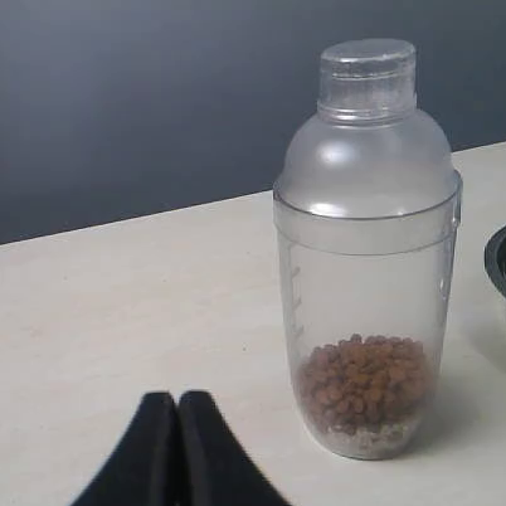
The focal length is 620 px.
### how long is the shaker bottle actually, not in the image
Roughly 21.8 cm

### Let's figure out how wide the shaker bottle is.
Roughly 8.3 cm

